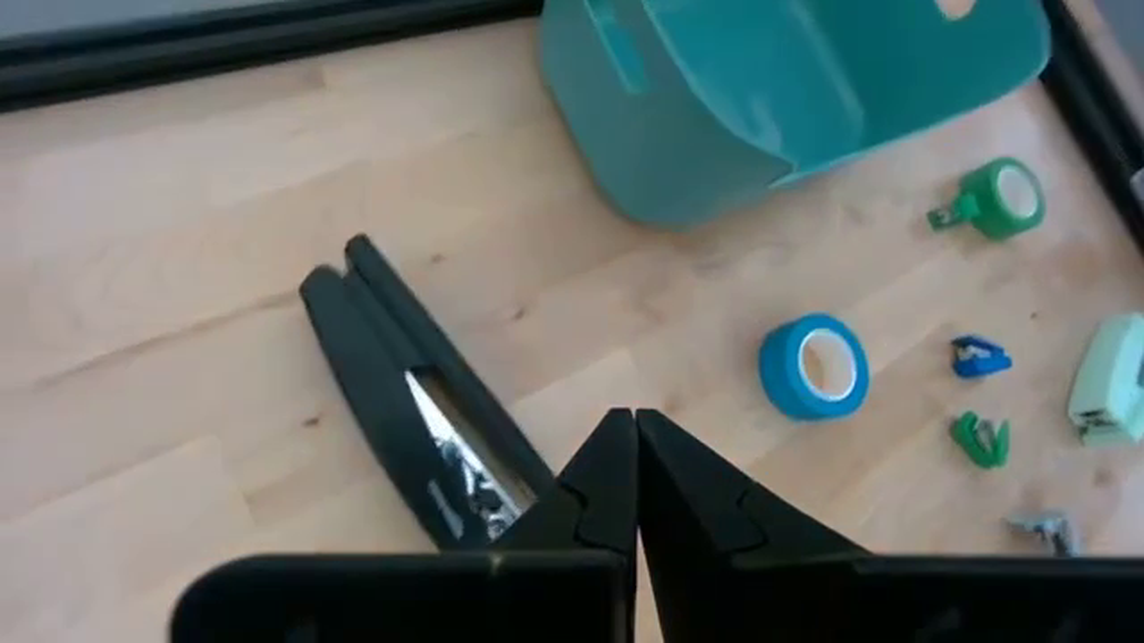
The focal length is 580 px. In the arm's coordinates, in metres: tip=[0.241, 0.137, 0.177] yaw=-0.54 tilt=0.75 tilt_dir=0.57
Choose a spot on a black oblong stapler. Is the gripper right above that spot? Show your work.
Black oblong stapler: pixel (471, 474)
Going straight down, the gripper lands at: (462, 473)
Gap right in the image ≈ 0.004 m
Gap up in the image ≈ 0.000 m
Image right, in the arm's axes = (cos(yaw), sin(yaw)) = (cos(-0.54), sin(-0.54)) = (0.858, -0.514)
Image up, in the arm's axes = (-sin(yaw), cos(yaw)) = (0.514, 0.858)
Move = gap right × image right + gap up × image up = 0.004 × (0.858, -0.514) + 0.000 × (0.514, 0.858) = (0.003, -0.002) m
New position = tip + move = (0.241, 0.137) + (0.003, -0.002) = (0.244, 0.135) m
Length of the move = √(0.003² + (-0.002)²) = 0.004 m
Lined up (within 0.02 m)? 0.004 < 0.02, so yes
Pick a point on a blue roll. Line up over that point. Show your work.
Blue roll: pixel (812, 356)
Going straight down, the gripper lands at: (462, 473)
Gap right in the image ≈ 0.211 m
Gap up in the image ≈ 0.075 m
Image right, in the arm's axes = (cos(yaw), sin(yaw)) = (cos(-0.54), sin(-0.54)) = (0.858, -0.514)
Image up, in the arm's axes = (-sin(yaw), cos(yaw)) = (0.514, 0.858)
Move = gap right × image right + gap up × image up = 0.211 × (0.858, -0.514) + 0.075 × (0.514, 0.858) = (0.220, -0.044) m
New position = tip + move = (0.241, 0.137) + (0.220, -0.044) = (0.461, 0.093) m
Length of the move = √(0.220² + (-0.044)²) = 0.224 m
Already lined up (within 0.02 m)? 0.224 ≥ 0.02, so no
